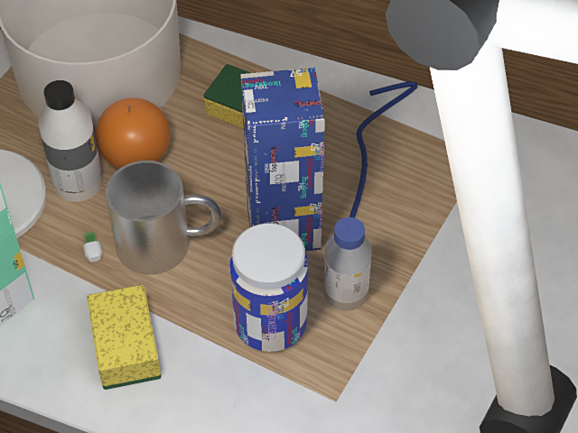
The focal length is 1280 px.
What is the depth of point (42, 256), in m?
1.362
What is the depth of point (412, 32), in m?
0.745
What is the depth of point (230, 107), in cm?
144.8
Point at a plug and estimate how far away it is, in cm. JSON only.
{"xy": [92, 247], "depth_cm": 135.3}
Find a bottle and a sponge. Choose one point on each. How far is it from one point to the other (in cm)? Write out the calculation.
Bottle: at (69, 143), depth ~ 132.9 cm
Sponge: at (123, 336), depth ~ 125.4 cm
Offset across the image ~ 20.4 cm
Depth offset = 132.9 - 125.4 = 7.5 cm
Straight-line distance = sqrt(offset across the image**2 + depth offset**2) = sqrt(20.4**2 + 7.5**2) = 21.7 cm
